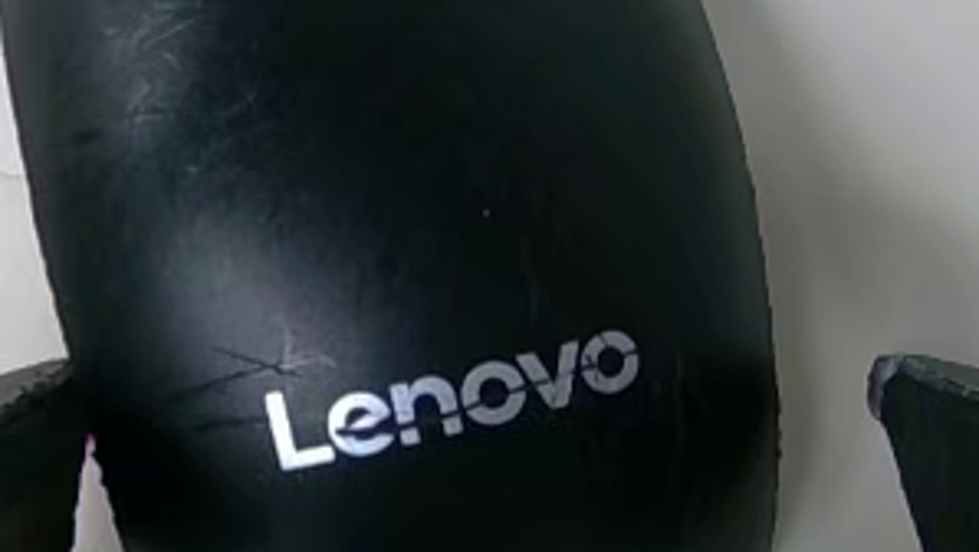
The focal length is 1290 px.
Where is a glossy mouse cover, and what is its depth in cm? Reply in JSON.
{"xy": [395, 198], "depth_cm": 9.3}
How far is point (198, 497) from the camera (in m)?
0.093
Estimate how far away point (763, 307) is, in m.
0.102
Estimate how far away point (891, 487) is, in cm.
10.7
